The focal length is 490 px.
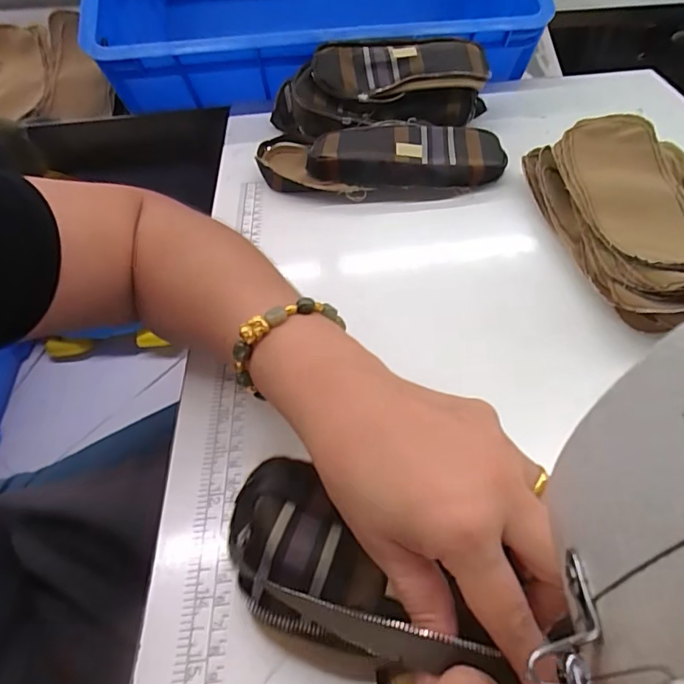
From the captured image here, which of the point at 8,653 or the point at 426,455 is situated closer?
the point at 426,455

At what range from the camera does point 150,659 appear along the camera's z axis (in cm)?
25.6

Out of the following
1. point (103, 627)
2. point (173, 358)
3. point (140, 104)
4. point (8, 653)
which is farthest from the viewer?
point (173, 358)

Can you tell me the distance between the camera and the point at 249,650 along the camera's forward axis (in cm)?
25.4

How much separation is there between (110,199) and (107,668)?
330 millimetres

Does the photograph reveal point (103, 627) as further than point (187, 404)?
Yes

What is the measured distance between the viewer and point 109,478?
0.422 metres

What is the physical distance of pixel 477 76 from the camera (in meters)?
0.459

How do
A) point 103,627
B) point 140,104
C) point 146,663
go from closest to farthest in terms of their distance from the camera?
point 146,663 → point 103,627 → point 140,104

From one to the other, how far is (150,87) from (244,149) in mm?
147

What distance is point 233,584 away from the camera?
0.271 meters

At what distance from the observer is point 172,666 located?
0.253 meters

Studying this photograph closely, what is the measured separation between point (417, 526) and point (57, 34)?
79.4cm

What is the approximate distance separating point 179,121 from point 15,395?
520 millimetres

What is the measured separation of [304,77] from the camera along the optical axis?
473 millimetres

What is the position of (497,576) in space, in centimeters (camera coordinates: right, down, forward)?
(6.0, 8.8, 19.6)

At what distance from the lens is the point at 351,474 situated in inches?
8.63

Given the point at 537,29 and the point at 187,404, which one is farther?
the point at 537,29

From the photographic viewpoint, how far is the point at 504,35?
20.25 inches

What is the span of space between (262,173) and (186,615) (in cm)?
35.4

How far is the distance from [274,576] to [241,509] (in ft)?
0.116

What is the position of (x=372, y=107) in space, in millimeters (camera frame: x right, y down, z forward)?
(31, -235, 468)

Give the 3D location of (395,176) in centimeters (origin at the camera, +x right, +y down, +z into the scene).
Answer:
(4.9, -15.1, 42.8)
